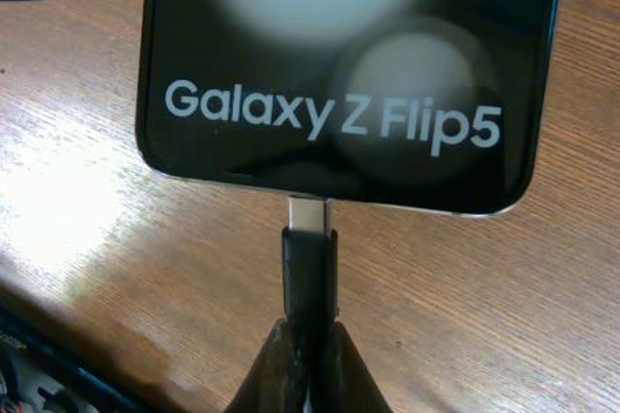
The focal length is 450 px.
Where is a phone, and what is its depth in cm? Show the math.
Location: (346, 47)
Endpoints: (141, 47), (545, 76)
Size in pixels = √((545 - 141)² + (76 - 47)²) = 405 px
Actual size ≈ 6.8 cm
Depth = focal length · actual size / size in pixels = 450 · 6.8 / 405 = 7.6 cm
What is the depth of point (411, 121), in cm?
7.3
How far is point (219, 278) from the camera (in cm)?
26.9
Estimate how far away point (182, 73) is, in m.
0.08
